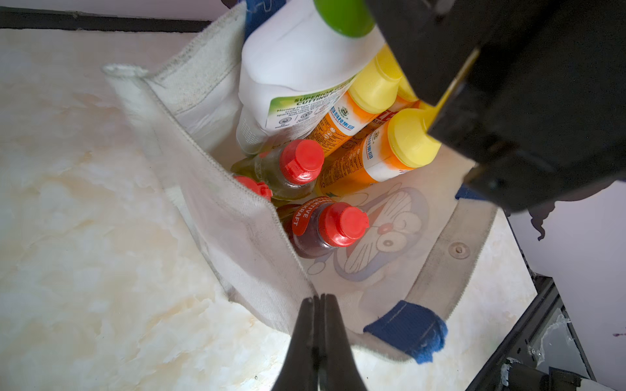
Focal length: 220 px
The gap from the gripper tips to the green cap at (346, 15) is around 117 mm.
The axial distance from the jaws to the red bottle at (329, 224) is 66 mm.
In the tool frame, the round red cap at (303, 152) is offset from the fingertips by 9 mm to the left, 36 mm up and 95 mm forward.
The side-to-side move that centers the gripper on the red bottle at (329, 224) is 10 mm to the right.
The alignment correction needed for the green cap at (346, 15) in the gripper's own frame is 13 mm to the right and 106 mm up.
